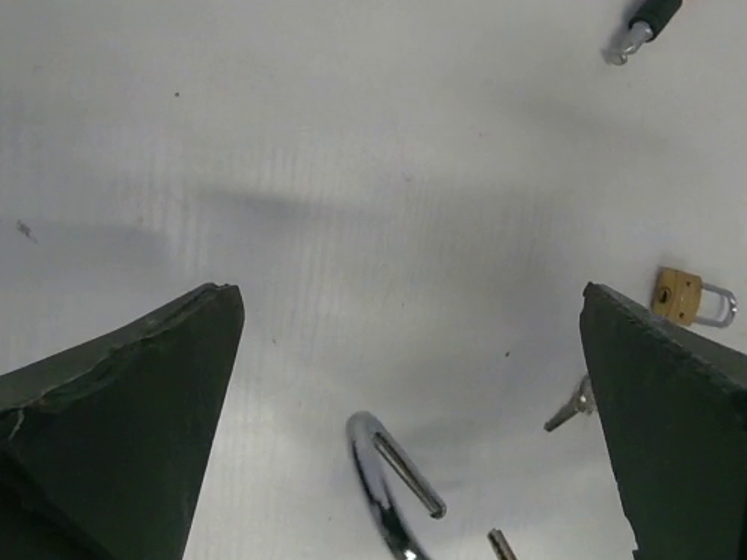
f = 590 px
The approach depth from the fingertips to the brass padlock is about 96 millimetres.
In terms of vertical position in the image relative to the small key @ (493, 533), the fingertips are further up.
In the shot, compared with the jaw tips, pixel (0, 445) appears lower.
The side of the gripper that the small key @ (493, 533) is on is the right.
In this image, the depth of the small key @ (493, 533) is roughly 285 millimetres.
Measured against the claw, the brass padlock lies right.
